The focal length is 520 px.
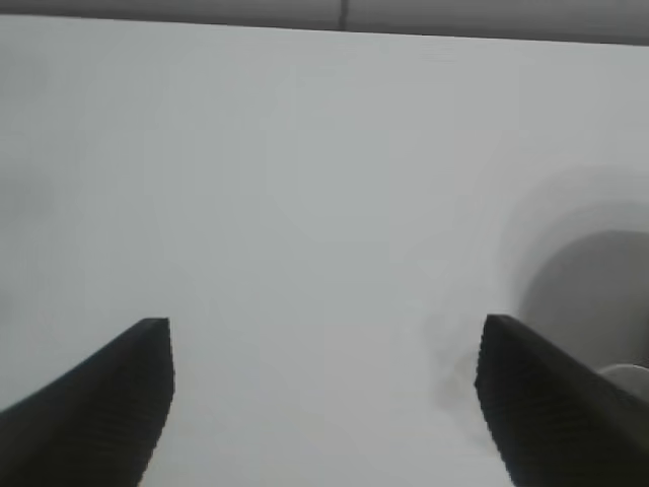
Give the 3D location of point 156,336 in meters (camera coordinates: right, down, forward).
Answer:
(-0.037, 0.023, 0.111)

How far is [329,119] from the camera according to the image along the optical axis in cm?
44.9

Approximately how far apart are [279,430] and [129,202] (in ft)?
0.670

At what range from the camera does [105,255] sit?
39.0cm

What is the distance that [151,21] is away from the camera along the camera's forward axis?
453 mm

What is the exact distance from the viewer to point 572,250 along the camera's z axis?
0.446 metres

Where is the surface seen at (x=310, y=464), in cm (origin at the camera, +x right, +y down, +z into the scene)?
(-1.4, 16.4, 37.0)

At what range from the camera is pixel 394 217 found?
1.420 feet

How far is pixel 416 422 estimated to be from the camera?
39.0 cm

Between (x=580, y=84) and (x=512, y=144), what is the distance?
0.101 meters

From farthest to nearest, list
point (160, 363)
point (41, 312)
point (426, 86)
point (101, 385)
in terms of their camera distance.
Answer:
point (426, 86), point (41, 312), point (160, 363), point (101, 385)

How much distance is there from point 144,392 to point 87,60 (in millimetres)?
404

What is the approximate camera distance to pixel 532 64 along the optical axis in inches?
19.62

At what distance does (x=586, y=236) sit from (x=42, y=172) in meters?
0.444

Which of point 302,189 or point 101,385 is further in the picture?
point 302,189

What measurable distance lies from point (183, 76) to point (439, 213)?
24.3 centimetres

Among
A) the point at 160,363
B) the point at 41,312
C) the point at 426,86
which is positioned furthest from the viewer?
the point at 426,86

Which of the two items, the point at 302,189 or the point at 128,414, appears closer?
the point at 128,414

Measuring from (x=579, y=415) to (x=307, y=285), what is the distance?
1.085 feet

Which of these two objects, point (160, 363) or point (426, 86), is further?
point (426, 86)

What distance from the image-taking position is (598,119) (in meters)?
0.491

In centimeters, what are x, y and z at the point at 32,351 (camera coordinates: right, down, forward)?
(-20.5, 8.4, 36.4)

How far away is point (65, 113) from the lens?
1.371ft
